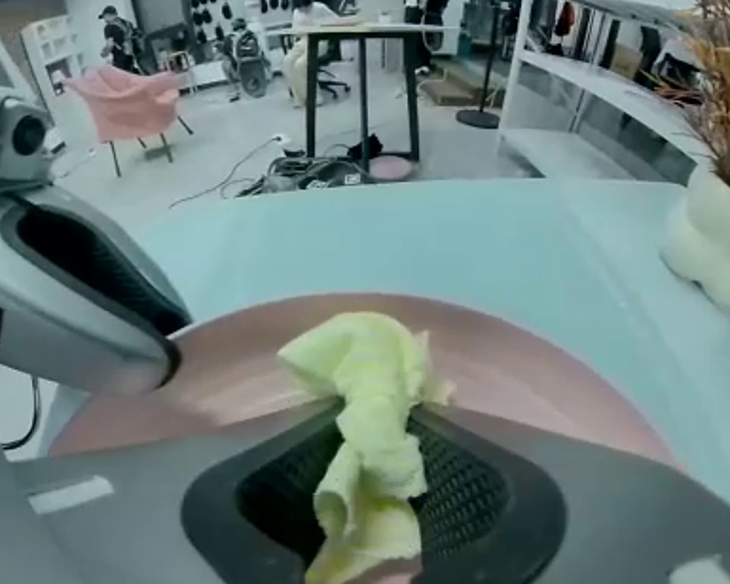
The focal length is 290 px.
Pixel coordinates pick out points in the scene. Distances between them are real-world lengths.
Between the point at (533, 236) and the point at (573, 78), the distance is 131.3 cm.
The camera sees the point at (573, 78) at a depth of 83.2 cm.
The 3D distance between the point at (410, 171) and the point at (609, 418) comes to 155.1 cm.
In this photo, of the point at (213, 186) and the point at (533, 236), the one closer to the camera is the point at (533, 236).
